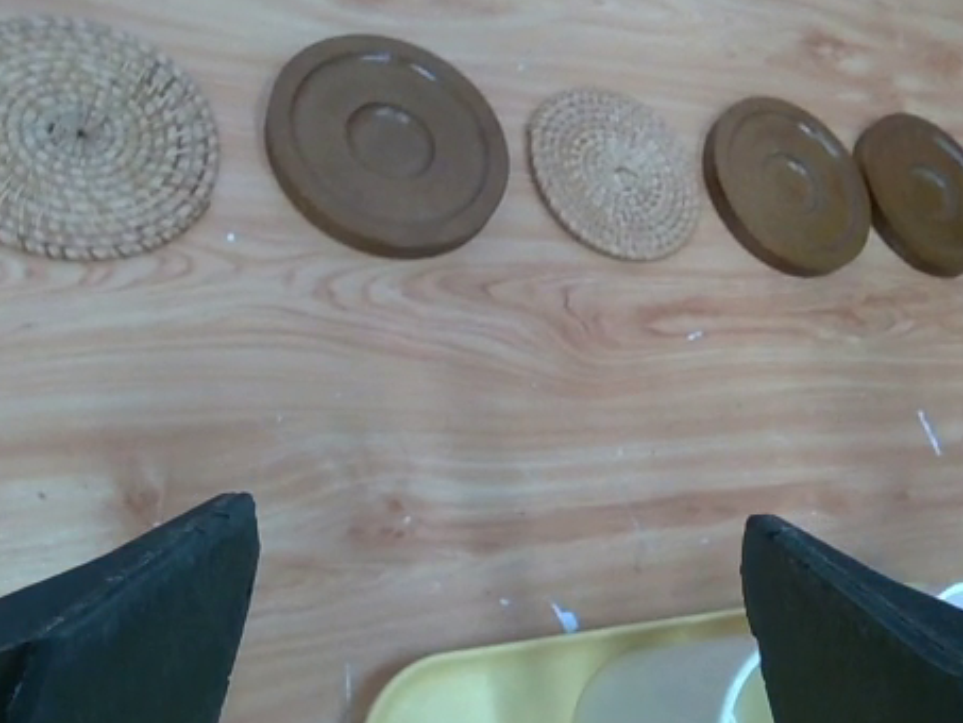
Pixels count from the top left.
the dark brown coaster at (385,145) width	0.108 m
nearer of the ringed dark coaster at (934,200) and the tan woven coaster at (64,137)	the tan woven coaster
the dark brown coaster at (385,145) depth	0.369 m
